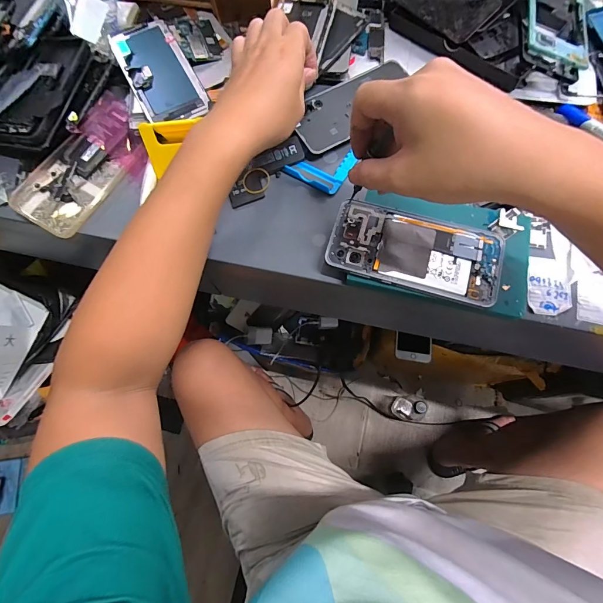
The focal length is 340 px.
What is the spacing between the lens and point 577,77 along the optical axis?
1.239 ft

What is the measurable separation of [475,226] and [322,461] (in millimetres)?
418

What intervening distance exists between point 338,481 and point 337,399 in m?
0.47

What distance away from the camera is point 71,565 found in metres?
0.17

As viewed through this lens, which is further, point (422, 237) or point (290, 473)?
point (290, 473)

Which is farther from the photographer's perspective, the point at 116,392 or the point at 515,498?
the point at 515,498

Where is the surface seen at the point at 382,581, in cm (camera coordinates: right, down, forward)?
(6.2, 21.5, 25.9)

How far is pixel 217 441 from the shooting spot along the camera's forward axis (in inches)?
20.04

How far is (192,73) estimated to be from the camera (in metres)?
0.40

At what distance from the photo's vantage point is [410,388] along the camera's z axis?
3.336 ft

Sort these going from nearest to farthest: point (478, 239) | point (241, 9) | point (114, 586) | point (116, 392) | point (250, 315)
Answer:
point (114, 586)
point (116, 392)
point (478, 239)
point (241, 9)
point (250, 315)

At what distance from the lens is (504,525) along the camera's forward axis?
0.47 metres

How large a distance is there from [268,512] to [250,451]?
8.3 cm

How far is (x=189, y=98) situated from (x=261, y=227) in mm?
176

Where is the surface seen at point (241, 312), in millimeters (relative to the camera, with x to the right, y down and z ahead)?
(-150, 27, 842)

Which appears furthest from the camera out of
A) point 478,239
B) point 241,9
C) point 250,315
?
point 250,315

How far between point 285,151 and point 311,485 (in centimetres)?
46.0

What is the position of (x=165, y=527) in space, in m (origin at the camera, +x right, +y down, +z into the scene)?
(-0.088, 0.147, 0.219)

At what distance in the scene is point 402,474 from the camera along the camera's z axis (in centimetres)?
91.7

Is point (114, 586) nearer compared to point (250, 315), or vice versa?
point (114, 586)

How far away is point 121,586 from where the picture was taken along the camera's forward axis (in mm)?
176

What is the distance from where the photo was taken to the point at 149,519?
20.8 cm

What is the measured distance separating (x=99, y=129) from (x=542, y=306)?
514mm
